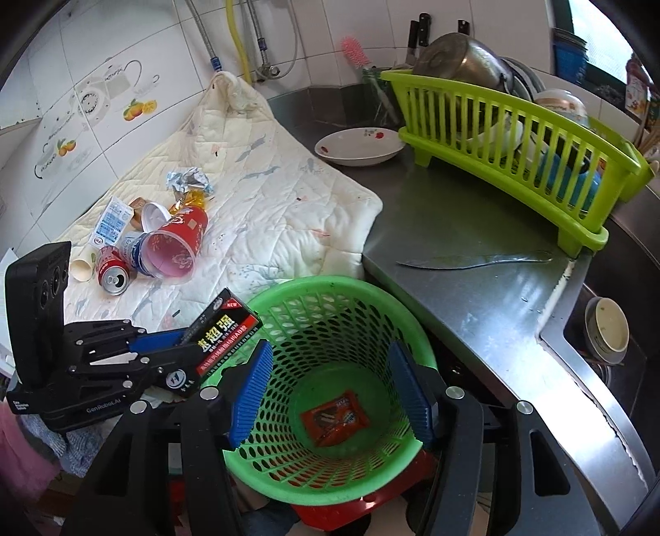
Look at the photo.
How far from the camera would you say the basket located at (371,297) is (centimeters)? Answer in a sentence.
Answer:
The basket located at (371,297) sits about 30.0 cm away.
How far away from the viewer does the box located at (225,334) sit (centimeters)? Answer in a sentence.
Answer:
It's about 18.5 cm away.
How far from the red drink can located at (111,272) is the basket located at (371,297) (centimeters)? Tell me briefly.
Answer:
roughly 41.6 cm
Is the distance from the camera to the cloth located at (289,206) smaller than the distance from the camera to the cup located at (177,243)? (yes/no)
Answer:
no
Checking: how far is the red drink can located at (111,272) from my camera right now (centimeters)? Tell me briefly.
Answer:
30.8 cm or so.
What's the depth to the spot at (432,88) (centimeters)? Answer in a sentence.
Answer:
The spot at (432,88) sits about 26.6 cm away.
